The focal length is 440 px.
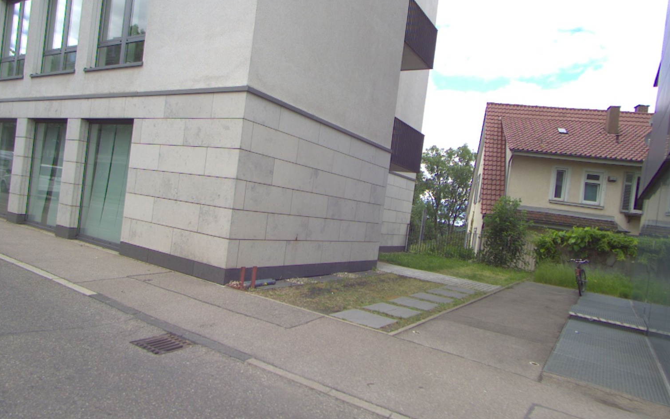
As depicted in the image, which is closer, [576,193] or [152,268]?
[152,268]

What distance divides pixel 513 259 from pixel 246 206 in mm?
14601

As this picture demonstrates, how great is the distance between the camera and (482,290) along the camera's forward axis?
1075 cm

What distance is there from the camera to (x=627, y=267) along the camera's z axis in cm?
1595

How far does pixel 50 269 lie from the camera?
7019mm

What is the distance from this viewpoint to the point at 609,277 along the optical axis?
14547 millimetres

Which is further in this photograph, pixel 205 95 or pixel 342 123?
pixel 342 123

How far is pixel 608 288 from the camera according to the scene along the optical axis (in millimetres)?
14128

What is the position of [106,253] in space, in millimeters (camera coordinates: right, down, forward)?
(-4739, 876, 8935)

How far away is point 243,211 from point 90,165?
210 inches

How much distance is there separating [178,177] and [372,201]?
5.32m

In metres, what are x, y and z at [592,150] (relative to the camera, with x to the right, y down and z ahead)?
(12.13, -2.65, 20.99)

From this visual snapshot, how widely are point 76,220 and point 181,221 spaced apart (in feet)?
13.0

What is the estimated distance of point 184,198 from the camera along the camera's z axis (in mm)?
8113

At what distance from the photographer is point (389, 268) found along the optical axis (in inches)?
509

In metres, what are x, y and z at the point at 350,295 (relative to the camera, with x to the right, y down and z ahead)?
(0.28, 1.52, 7.97)

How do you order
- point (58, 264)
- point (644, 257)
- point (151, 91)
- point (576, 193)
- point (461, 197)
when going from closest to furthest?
1. point (58, 264)
2. point (151, 91)
3. point (644, 257)
4. point (576, 193)
5. point (461, 197)

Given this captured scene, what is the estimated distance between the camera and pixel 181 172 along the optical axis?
821cm

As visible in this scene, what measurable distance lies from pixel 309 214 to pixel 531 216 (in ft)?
50.6

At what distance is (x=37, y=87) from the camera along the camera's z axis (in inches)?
449

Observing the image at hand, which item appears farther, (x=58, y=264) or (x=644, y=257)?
(x=644, y=257)

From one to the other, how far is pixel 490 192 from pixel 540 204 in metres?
2.34

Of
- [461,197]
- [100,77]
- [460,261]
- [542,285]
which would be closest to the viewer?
[100,77]
